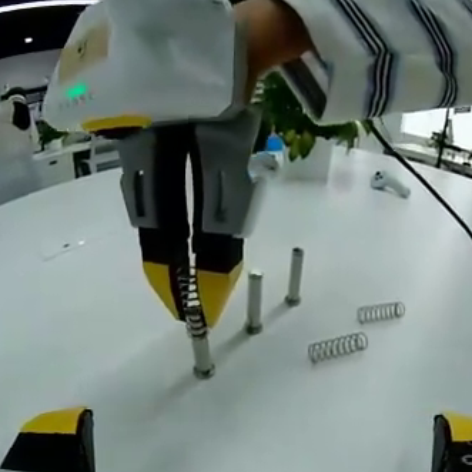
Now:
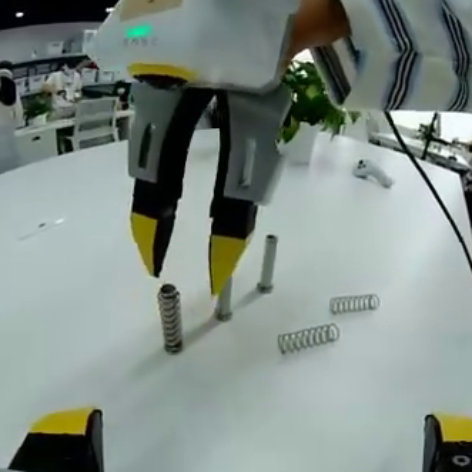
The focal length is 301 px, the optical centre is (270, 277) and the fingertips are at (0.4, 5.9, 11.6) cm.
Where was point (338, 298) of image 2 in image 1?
[365, 307]
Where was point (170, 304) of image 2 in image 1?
[197, 324]
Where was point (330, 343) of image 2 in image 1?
[359, 351]
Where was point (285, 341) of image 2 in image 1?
[316, 350]
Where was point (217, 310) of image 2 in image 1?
[247, 323]
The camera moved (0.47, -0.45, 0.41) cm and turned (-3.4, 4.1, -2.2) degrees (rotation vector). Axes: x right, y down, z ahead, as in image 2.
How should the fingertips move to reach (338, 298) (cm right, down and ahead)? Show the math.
Same point in image 1: (365, 307)
Lens distortion: small
Without the rotation = (365, 307) rotated by (3.4, -4.1, 2.2) degrees = (341, 292)
Disparity in y = 292 - 298 = -6 px, too small to triangulate
Depth ~ 29.2 cm
Right of the camera = (x - centre x) * depth / focal length = (338 - 270) * 29.2 / 301 = 6.6 cm
Down from the camera = (y - centre y) * depth / focal length = (298 - 277) * 29.2 / 301 = 2.0 cm
From the fingertips = (right, down, depth) - fingertips = (6.6, 2.0, 29.2) - (0.4, 5.9, 11.6) = (6.2, -3.9, 17.6) cm
Would closing now pinch that exact spot? no
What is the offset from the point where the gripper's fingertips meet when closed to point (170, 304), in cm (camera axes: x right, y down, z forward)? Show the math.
Same point in image 1: (197, 324)
Lens distortion: small
Without the rotation = (197, 324) rotated by (3.4, -4.1, 2.2) degrees = (173, 303)
Disparity in x = 173 - 170 = 3 px, too small to triangulate
Depth ~ 19.6 cm
Right of the camera ~ -6.8 cm
Down from the camera ~ 1.8 cm
From the fingertips = (right, down, depth) - fingertips = (-6.8, 1.8, 19.6) - (0.4, 5.9, 11.6) = (-7.2, -4.1, 8.0) cm
Would closing now pinch that exact spot? no
